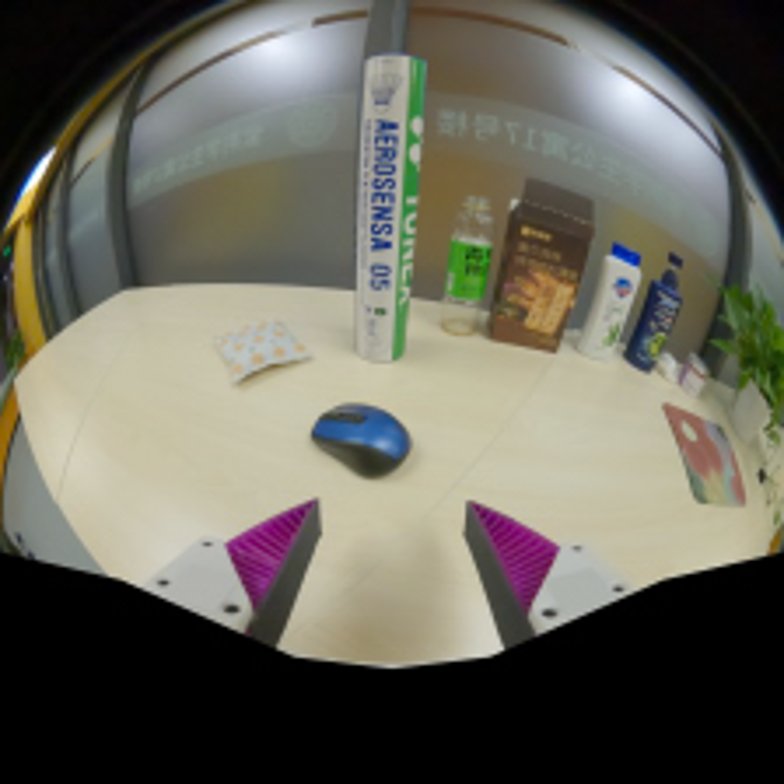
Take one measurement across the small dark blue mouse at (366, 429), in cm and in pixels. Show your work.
Physical size ≈ 5.4 cm
Opposite edges: (344, 463), (379, 411)
Size in the image = √((379 - 344)² + (463 - 411)²) = 63 px
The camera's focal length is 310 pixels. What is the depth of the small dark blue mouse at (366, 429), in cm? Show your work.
Distance from the camera = focal length · physical size / size in the image = 310 · 5.4 / 63 = 26.6 cm
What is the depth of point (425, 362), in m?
0.398
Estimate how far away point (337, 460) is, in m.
0.270
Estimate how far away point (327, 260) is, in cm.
63.1
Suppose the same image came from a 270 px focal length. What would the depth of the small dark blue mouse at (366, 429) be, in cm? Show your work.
Distance from the camera = focal length · physical size / size in the image = 270 · 5.4 / 63 = 23.1 cm
